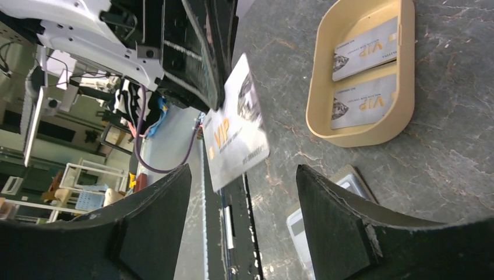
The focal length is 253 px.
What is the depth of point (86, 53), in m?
0.42
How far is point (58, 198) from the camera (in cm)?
378.7
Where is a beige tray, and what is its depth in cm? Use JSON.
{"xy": [326, 125], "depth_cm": 30.6}
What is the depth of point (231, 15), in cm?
17.0
